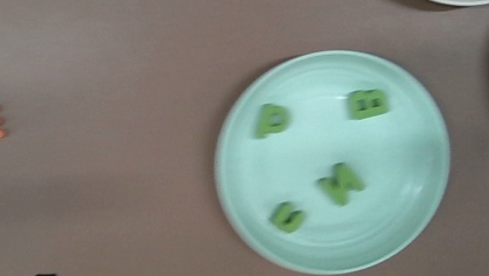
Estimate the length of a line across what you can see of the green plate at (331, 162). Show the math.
Physical size ≈ 20.2 cm
Edge pixels: (216, 163), (448, 163)
Size in the image = 448 - 216 = 232 px
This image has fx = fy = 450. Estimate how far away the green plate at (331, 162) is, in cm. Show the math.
Distance = focal length · physical size / size in the image = 450 · 20.2 / 232 = 39.2 cm
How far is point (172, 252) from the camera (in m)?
0.432
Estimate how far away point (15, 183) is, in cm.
42.2
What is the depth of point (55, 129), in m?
0.413
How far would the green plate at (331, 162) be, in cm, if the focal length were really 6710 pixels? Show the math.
Distance = focal length · physical size / size in the image = 6710 · 20.2 / 232 = 584.2 cm
